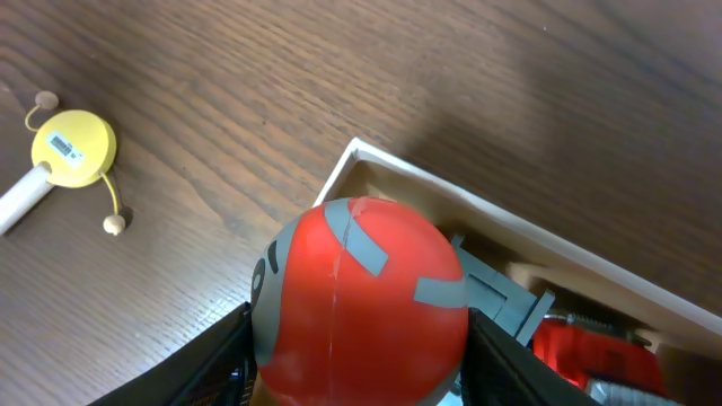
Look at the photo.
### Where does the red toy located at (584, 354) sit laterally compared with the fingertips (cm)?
9.9 cm right.

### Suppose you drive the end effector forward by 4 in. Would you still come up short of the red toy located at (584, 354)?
No.

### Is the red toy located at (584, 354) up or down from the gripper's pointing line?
Down.

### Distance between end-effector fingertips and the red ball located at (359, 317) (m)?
~0.021 m.

